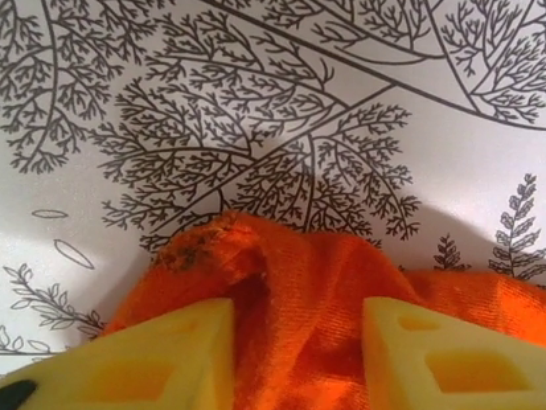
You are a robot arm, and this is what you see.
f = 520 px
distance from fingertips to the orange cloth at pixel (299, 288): 1.3 centimetres
